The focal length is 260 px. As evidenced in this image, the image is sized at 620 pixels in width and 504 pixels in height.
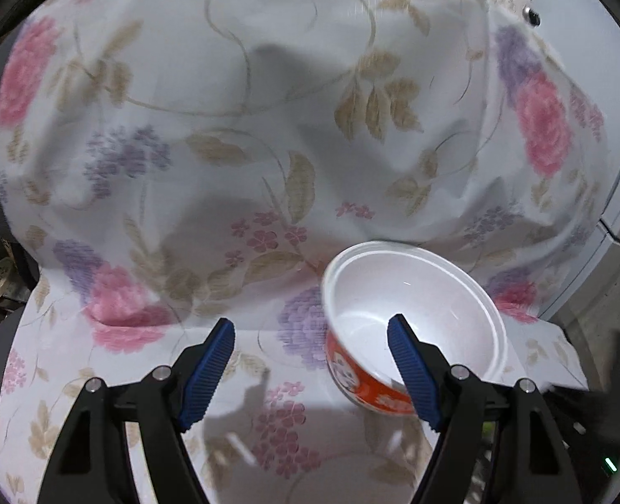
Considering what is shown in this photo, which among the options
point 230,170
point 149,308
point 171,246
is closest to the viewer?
point 230,170

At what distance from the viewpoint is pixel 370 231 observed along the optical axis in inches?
7.77

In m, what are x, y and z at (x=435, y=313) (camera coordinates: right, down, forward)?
(0.111, 0.054, 0.205)

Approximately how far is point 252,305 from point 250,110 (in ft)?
0.535

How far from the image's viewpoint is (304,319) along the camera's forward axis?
0.236 metres

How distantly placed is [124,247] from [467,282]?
274 millimetres

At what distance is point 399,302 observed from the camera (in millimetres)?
220

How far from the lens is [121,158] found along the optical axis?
0.389ft

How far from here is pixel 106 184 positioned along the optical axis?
127 millimetres

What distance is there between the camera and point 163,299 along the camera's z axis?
0.620 feet

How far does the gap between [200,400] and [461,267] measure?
272 mm

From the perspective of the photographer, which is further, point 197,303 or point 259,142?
point 197,303

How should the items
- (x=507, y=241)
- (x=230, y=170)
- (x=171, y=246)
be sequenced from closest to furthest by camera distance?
(x=230, y=170), (x=171, y=246), (x=507, y=241)

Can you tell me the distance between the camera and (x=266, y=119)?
0.406ft

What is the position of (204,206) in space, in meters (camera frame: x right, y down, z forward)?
(-0.065, -0.028, 0.148)

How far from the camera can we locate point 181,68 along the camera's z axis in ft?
0.322

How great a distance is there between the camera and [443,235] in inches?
8.14

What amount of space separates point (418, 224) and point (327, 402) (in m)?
0.158

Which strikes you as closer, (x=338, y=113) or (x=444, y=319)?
(x=338, y=113)

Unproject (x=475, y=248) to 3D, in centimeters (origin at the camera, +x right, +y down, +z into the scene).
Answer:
(17.0, -0.4, 22.5)

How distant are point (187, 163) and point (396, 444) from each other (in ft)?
0.785

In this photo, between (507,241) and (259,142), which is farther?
(507,241)

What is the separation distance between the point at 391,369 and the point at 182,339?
0.615 ft
